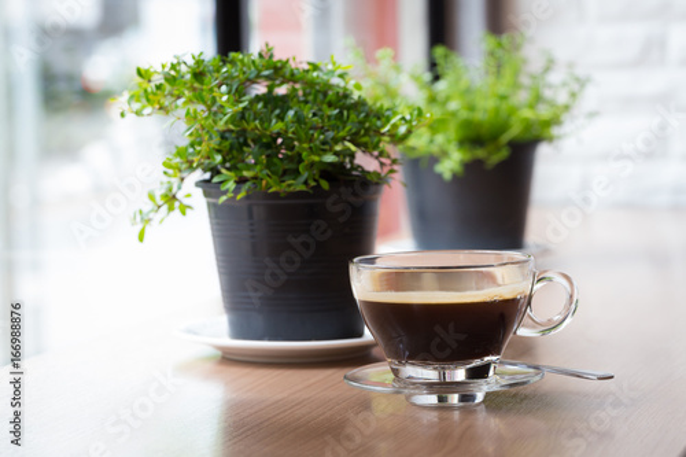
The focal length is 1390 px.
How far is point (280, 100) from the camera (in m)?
0.839
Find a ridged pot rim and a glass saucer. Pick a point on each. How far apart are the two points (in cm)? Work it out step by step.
Ridged pot rim: pixel (299, 195), depth ≈ 81.6 cm
Glass saucer: pixel (445, 391), depth ≈ 71.7 cm
Difference in the image plane ≈ 13.0 cm
Depth difference = 81.6 - 71.7 = 9.9 cm
Straight-line distance = sqrt(difference in the image plane^2 + depth difference^2) = sqrt(13.0^2 + 9.9^2) = 16.3 cm
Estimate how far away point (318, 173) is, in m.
0.820
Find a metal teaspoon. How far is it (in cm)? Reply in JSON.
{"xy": [563, 371], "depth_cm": 75.6}
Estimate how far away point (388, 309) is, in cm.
73.0
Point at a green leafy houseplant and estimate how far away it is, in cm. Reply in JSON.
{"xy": [264, 126], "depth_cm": 81.1}
